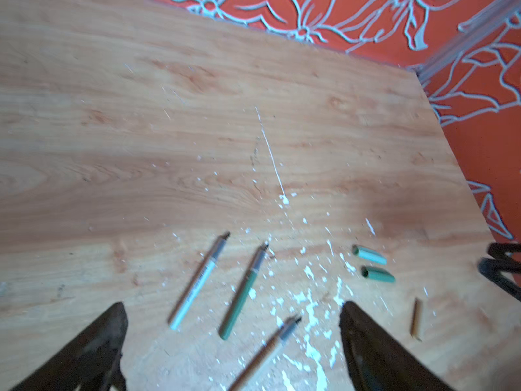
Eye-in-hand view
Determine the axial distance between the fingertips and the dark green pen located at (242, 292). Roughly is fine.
~13cm.
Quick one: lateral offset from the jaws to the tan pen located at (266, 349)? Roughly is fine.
4cm right.
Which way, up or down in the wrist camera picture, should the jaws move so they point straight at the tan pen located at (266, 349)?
Down.
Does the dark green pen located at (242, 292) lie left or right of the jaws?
Right.
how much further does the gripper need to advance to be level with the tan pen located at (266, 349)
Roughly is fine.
~10cm.
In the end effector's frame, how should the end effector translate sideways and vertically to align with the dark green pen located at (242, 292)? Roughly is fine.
2cm right, 15cm down.
